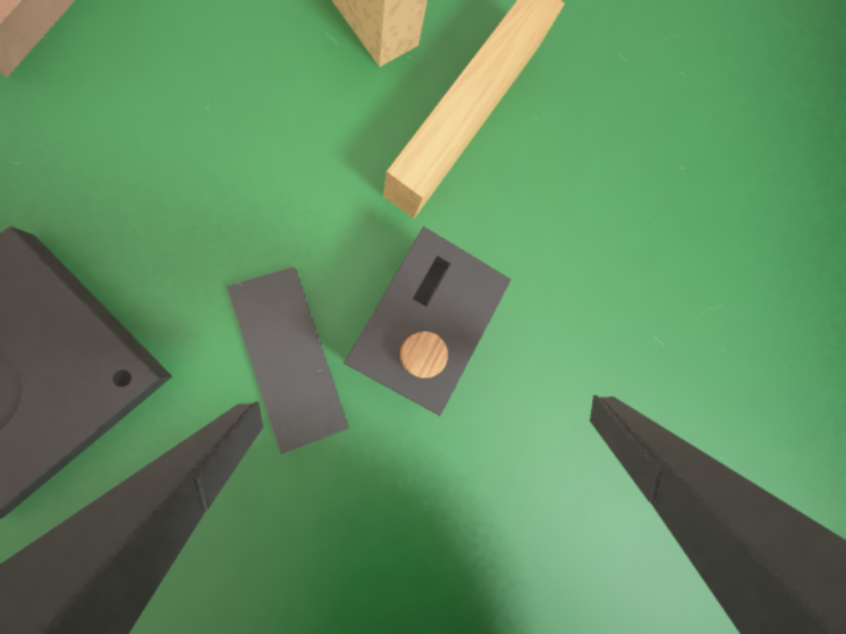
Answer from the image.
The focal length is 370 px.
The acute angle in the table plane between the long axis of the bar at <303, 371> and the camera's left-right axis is 71°.
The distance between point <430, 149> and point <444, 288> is 5.9 centimeters.
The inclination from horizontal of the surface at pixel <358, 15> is 90°.
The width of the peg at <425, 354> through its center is 1.7 centimeters.
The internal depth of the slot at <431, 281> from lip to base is 0.9 centimeters.
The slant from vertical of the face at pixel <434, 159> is 90°.
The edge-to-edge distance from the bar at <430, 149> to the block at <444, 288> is 1.2 centimeters.
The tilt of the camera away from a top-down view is 11°.
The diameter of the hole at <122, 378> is 0.6 centimeters.
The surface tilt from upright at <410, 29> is 0°.
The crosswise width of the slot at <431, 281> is 0.7 centimeters.
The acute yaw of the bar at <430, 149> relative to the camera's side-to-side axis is 56°.
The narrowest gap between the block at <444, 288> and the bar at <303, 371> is 0.8 centimeters.
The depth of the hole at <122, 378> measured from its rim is 0.5 centimeters.
